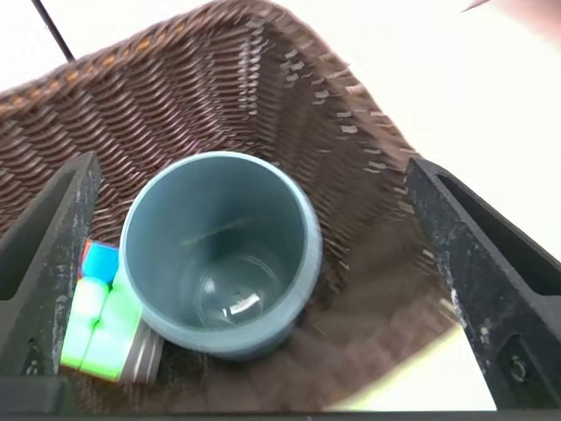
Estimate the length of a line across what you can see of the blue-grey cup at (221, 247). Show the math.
Actual size ≈ 7.8 cm
Opposite edges: (186, 348), (254, 157)
Size in the image = √((254 − 186)² + (348 − 157)²) = 203 px
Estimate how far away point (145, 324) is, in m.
0.195
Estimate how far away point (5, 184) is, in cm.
25.1
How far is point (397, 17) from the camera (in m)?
0.334
